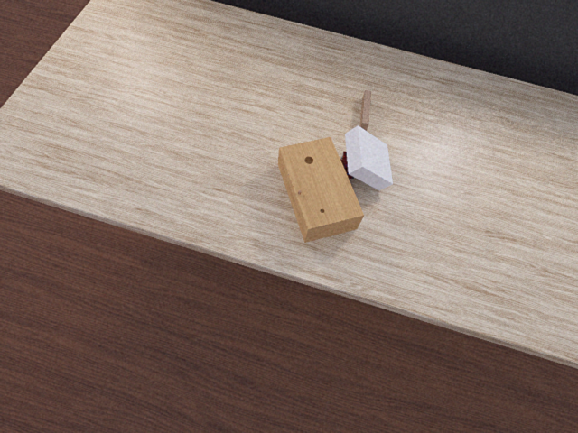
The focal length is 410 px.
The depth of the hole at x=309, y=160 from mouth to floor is 0.016 m.
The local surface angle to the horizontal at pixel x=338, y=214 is 0 degrees.
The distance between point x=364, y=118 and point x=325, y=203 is 0.291 m.
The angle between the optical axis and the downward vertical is 27 degrees.
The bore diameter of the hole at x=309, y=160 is 0.020 m.
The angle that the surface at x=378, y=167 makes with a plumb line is 52 degrees.
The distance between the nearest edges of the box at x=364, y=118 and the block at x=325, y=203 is 0.117 m.
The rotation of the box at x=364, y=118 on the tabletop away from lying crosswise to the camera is 82 degrees.
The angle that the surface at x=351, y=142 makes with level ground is 52 degrees.
